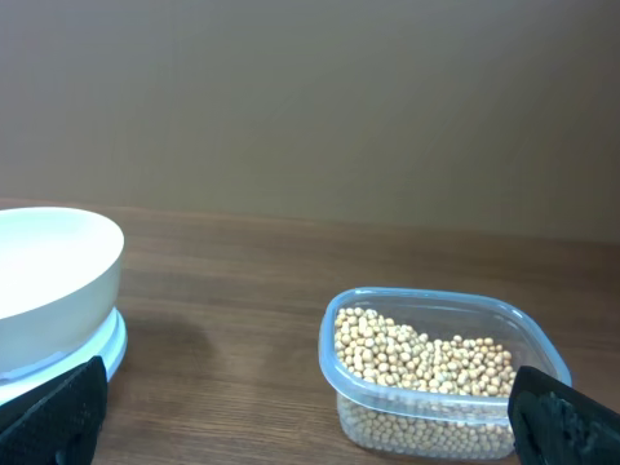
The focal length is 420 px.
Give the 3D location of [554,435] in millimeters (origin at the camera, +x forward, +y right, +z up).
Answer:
(78, 46, -38)

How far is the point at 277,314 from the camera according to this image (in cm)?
42.1

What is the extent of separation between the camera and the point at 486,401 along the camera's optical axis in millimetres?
241

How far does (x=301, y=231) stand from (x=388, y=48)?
26.6cm

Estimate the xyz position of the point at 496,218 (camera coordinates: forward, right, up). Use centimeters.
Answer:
(61.9, 27.7, 2.0)

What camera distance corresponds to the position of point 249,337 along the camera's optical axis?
15.29 inches

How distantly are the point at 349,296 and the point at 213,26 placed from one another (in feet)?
1.299

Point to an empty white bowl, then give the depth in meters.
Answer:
[0,296], 0.352 meters

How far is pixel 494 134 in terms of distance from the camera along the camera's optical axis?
0.565 metres

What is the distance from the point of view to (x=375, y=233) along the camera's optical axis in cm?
60.9

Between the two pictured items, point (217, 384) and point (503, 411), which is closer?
point (503, 411)

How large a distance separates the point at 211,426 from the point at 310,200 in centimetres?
38.1

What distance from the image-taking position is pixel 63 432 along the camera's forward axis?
7.8 centimetres

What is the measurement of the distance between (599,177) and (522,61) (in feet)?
0.673

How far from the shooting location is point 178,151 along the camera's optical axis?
60.1 centimetres

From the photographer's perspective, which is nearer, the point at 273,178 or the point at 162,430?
the point at 162,430

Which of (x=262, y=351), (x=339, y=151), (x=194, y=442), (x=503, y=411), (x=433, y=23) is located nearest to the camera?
(x=503, y=411)

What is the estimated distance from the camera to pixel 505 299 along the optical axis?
474 millimetres

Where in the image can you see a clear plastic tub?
[439, 379]
